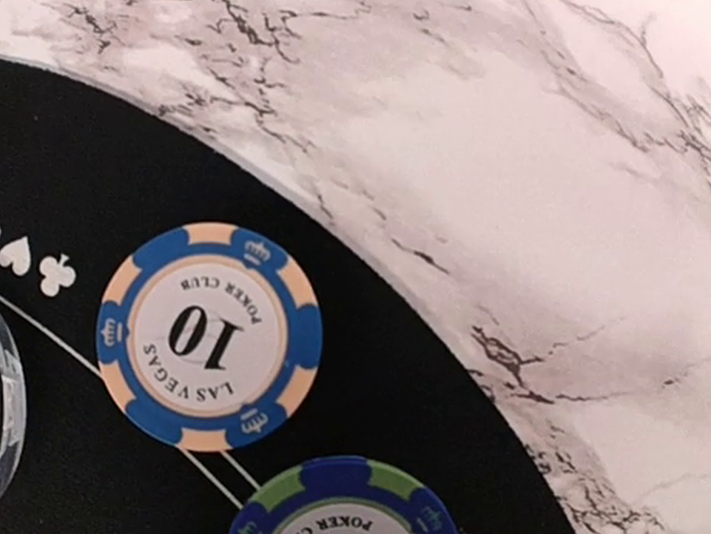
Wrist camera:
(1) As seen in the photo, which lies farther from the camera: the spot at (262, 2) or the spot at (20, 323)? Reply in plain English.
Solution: The spot at (262, 2) is further.
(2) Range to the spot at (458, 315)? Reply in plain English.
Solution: Its depth is about 4.4 in.
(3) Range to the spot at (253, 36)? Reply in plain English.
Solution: 4.8 in, roughly.
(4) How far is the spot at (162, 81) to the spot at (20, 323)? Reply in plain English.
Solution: Looks like 2.5 in.
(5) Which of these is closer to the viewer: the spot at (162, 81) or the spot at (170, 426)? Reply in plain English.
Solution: The spot at (170, 426) is nearer.
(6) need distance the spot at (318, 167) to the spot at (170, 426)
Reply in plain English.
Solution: Roughly 2.5 in in a straight line.
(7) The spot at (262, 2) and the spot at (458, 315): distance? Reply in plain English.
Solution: My estimate is 3.6 in.
